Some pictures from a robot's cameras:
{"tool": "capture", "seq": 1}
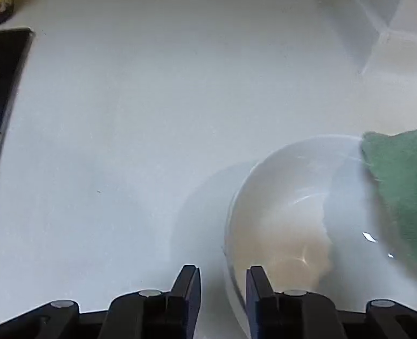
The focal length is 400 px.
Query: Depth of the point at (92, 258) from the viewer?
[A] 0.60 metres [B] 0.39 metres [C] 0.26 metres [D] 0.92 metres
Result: C
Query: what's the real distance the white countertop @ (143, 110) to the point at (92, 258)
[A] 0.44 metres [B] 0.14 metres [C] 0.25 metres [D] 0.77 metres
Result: B
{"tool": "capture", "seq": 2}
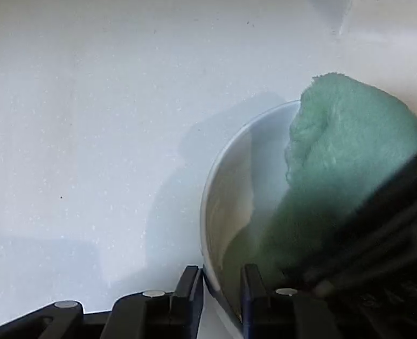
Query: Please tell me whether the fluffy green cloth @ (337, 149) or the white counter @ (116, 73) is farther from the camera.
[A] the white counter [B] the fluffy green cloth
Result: A
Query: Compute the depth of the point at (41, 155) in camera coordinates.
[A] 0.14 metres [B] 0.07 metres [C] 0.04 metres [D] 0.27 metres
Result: D
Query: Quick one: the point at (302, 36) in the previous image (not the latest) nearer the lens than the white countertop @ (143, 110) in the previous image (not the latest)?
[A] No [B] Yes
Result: A
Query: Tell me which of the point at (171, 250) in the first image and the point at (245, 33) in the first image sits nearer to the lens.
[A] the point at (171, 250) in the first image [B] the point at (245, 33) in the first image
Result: A
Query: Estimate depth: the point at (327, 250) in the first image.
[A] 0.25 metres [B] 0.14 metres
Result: A
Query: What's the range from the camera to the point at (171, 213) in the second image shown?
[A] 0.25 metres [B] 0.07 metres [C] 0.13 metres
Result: A
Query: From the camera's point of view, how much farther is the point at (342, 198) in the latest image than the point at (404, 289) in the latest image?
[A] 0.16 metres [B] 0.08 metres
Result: B
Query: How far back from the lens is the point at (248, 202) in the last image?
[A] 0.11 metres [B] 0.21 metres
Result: B
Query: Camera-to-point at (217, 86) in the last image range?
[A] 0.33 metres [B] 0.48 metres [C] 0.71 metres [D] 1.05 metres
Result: A
